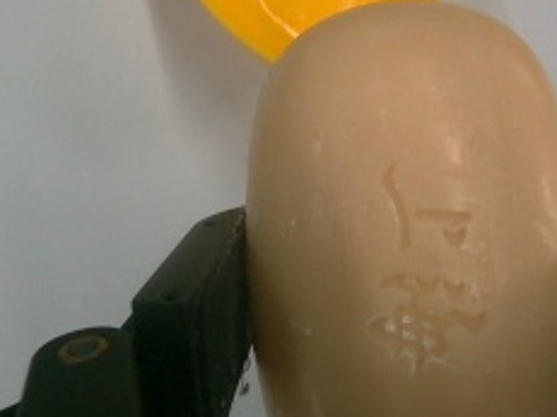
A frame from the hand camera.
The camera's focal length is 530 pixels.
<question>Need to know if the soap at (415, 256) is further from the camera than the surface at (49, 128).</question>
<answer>nope</answer>
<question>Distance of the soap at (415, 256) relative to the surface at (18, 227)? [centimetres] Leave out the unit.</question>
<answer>15.1</answer>
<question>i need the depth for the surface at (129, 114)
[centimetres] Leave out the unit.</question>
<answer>18.9</answer>
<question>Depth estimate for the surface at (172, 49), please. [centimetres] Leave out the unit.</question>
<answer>19.2</answer>
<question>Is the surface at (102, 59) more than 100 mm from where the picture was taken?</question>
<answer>yep</answer>
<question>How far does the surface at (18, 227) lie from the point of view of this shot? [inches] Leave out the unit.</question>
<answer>7.3</answer>
